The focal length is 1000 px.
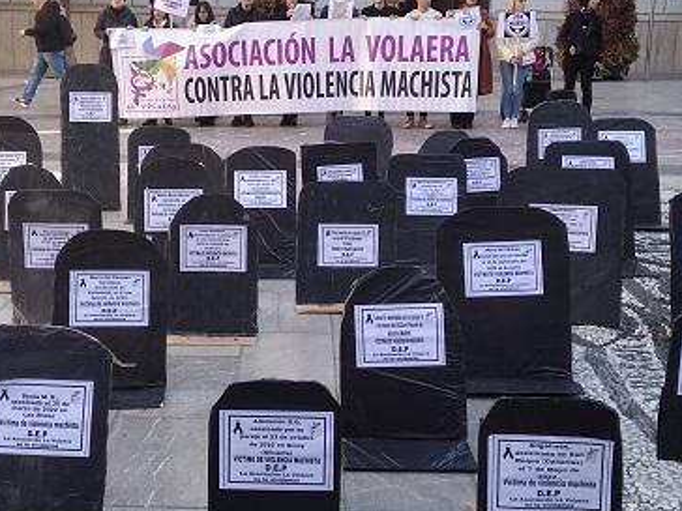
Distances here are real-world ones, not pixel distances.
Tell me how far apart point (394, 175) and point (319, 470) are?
3.21m

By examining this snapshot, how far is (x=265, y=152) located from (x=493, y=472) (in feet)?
12.2

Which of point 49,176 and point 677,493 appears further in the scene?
point 49,176

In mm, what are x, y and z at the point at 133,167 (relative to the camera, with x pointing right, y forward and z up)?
(-1607, 7623, 682)

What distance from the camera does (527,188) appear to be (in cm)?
548

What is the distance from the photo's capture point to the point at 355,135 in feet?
25.9

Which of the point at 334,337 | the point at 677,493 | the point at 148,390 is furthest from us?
the point at 334,337

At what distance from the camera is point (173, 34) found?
42.0 ft

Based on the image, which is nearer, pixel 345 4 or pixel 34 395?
pixel 34 395

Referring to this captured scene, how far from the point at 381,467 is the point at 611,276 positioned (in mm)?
2245

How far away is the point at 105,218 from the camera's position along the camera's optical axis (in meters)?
8.22

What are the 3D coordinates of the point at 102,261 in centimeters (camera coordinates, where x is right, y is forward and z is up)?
(-104, 429, -3)

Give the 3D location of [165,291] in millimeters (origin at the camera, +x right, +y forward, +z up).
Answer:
(-785, 4432, -160)

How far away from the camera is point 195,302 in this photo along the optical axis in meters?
5.40

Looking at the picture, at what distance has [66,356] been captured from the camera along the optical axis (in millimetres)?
3231

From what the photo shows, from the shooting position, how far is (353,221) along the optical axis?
570 centimetres

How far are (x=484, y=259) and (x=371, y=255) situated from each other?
1.40m

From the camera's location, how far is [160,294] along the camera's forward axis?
174 inches

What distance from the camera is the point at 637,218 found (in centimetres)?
809

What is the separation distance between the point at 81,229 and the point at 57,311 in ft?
3.35

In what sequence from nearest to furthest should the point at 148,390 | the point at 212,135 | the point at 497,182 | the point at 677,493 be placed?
the point at 677,493 < the point at 148,390 < the point at 497,182 < the point at 212,135

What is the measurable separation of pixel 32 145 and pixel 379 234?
2.86 meters

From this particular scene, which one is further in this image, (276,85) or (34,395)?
(276,85)
